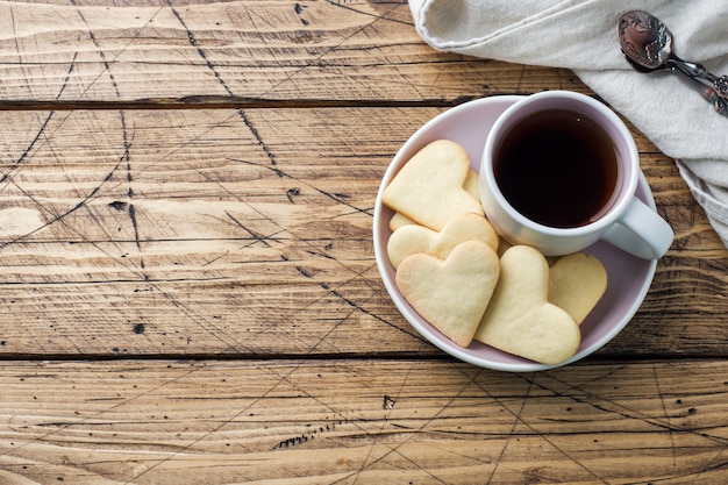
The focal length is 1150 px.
- What would a ruler say the heart-shaped cookie seen at (527, 312) is, lengthwise? Use centimetres. Reply in plain English.
- around 6.4 centimeters
- From where this photo was taken, how far away is the heart-shaped cookie seen at (527, 312)? Use centimetres. Reply in plain English.
- It's about 61.9 centimeters away.
- Range to the white teacup? Use centimetres. Reply in plain English.
- 62.4 centimeters, roughly.
- Exceeds 6 centimeters in width: the white teacup? Answer yes or no.
- yes
- Would you mind estimating how wide the cup handle seen at (641, 232) is? Use centimetres. Reply in plain English.
- Approximately 3.2 centimeters.
